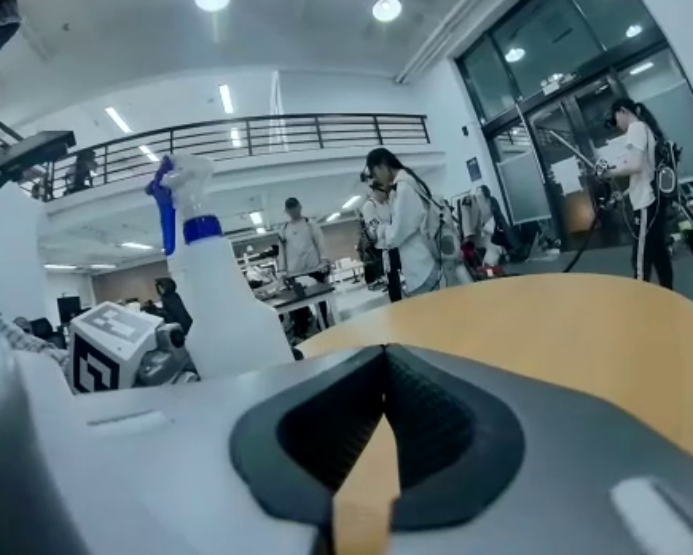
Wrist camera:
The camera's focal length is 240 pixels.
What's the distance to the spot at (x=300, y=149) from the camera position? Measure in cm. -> Depth: 374.1 cm.
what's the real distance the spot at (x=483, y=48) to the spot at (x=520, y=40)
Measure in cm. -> I get 76.5 cm.
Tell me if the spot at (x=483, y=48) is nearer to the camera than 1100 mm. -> Nope.
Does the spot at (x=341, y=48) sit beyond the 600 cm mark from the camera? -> Nope.
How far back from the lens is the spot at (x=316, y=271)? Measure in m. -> It's about 2.621 m away.
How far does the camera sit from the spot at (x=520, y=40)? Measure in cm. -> About 197.2 cm.
